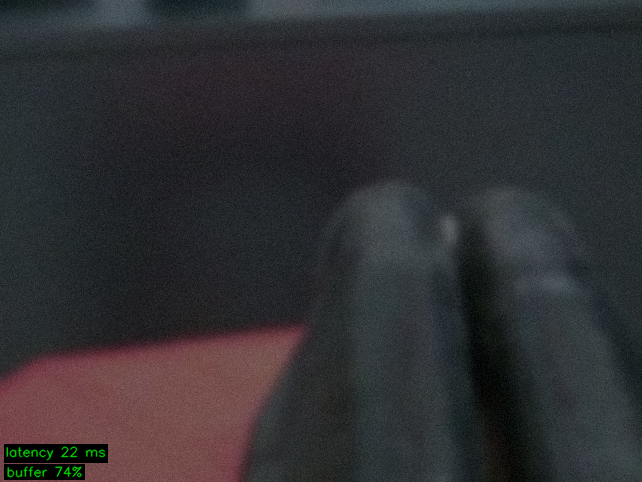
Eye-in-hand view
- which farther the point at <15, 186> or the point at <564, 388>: the point at <15, 186>
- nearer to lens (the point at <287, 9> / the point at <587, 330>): the point at <587, 330>
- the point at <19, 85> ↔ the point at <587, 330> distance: 512 millimeters
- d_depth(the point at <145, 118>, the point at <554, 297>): 474 millimeters
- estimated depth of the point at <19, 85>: 521 millimeters
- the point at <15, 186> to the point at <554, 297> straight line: 542 millimeters
